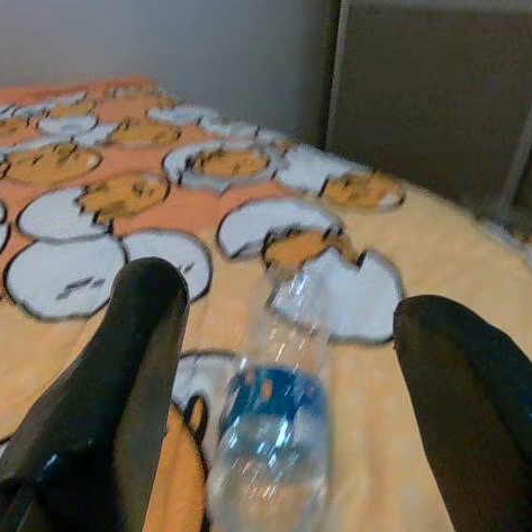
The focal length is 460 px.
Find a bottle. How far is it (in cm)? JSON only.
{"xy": [269, 471], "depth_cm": 23.2}
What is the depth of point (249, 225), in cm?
49.7
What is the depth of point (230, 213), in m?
0.52
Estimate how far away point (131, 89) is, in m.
1.08
